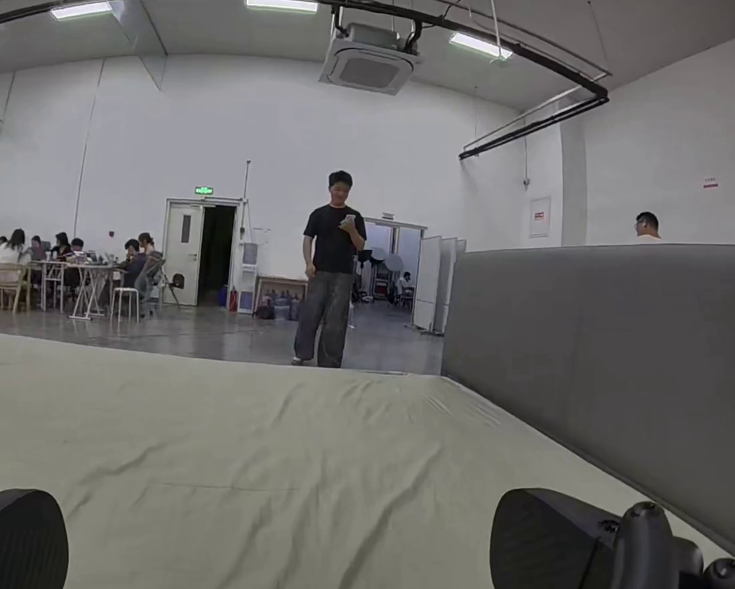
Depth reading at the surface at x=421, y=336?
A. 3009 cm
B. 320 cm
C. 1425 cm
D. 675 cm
D
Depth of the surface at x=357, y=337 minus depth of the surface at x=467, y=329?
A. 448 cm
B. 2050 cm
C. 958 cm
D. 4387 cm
A
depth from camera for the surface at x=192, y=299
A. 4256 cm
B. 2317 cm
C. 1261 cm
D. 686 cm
D
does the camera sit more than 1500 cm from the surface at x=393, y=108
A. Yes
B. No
B
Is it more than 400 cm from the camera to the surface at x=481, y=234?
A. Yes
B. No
A
